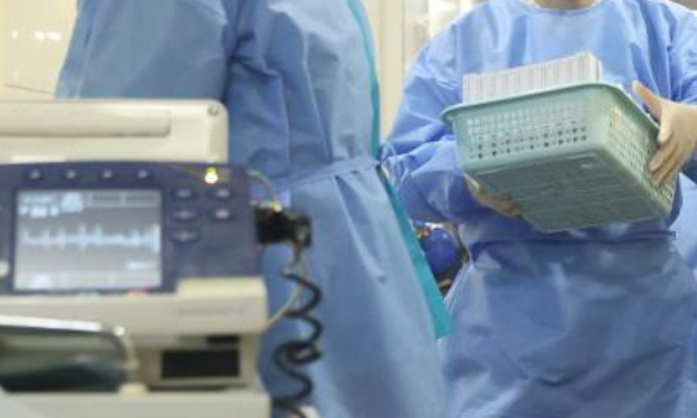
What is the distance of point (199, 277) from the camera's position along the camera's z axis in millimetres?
1251

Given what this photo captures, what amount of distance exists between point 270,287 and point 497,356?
957 mm

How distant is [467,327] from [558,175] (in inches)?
18.0

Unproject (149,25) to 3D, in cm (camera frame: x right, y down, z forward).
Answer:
(-21, -20, 173)

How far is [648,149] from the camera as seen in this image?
8.03ft

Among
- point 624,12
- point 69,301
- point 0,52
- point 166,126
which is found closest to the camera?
point 69,301

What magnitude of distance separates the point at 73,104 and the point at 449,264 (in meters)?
1.79

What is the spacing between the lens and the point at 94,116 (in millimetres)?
1479

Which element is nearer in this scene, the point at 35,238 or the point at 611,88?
the point at 35,238

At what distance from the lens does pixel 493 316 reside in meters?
2.68

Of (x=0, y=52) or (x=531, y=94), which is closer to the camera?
(x=531, y=94)

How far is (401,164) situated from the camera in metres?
2.71

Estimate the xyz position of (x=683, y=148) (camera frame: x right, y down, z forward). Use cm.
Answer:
(54, -10, 250)

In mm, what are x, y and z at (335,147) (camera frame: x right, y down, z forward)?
(-15, -72, 1869)

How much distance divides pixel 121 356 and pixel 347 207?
0.65m

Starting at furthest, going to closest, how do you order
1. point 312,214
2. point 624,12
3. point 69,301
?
point 624,12, point 312,214, point 69,301

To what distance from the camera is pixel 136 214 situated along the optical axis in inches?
50.7

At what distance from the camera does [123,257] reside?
1265mm

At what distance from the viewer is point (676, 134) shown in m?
2.48

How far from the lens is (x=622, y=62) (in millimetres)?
2734

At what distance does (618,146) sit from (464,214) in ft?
1.48

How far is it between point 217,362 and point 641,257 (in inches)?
59.0

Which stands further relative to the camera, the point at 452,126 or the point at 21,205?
the point at 452,126
